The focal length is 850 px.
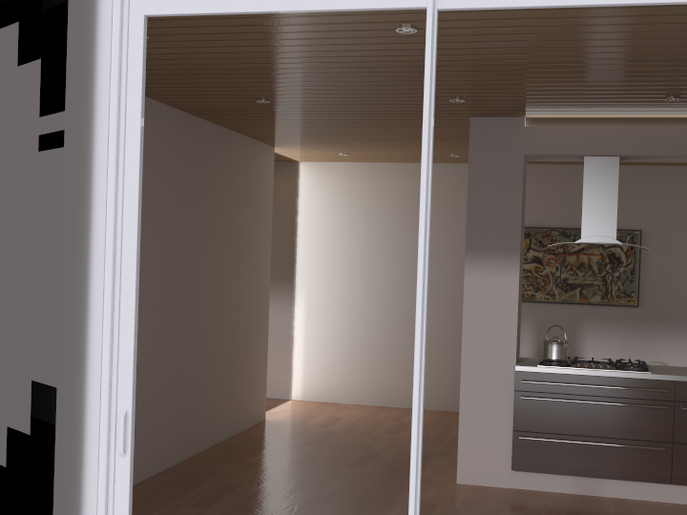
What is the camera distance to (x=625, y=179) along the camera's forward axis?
28.4 ft

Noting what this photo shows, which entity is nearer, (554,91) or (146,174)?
(554,91)

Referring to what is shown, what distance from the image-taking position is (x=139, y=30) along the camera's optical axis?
10.1ft

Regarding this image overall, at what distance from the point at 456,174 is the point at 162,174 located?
3878 mm

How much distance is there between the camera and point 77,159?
3115mm

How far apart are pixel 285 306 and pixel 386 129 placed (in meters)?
3.32

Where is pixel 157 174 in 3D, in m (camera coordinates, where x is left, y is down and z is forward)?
(1.32, -0.60, 6.16)

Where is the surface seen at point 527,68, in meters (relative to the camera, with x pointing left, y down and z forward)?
(-1.00, -1.03, 4.55)

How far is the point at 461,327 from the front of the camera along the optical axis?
9.11 metres

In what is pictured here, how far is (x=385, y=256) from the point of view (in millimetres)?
9348

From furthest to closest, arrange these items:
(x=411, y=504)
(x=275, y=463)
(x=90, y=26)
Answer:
1. (x=275, y=463)
2. (x=90, y=26)
3. (x=411, y=504)

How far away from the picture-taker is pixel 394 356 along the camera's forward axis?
931cm

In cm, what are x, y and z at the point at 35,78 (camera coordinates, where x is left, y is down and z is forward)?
(112, -65, 316)

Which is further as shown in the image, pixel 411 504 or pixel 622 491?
pixel 622 491

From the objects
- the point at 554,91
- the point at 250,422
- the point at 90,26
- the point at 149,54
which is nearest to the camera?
the point at 90,26

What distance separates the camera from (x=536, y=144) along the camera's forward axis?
6.05m

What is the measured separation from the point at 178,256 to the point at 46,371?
3398 millimetres

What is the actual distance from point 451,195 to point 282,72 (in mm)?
4496

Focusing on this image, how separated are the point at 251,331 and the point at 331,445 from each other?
1.37 metres

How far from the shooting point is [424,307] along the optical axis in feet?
9.27

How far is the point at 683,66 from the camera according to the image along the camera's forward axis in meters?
4.34

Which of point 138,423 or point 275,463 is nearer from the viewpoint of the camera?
point 138,423

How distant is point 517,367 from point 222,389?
107 inches
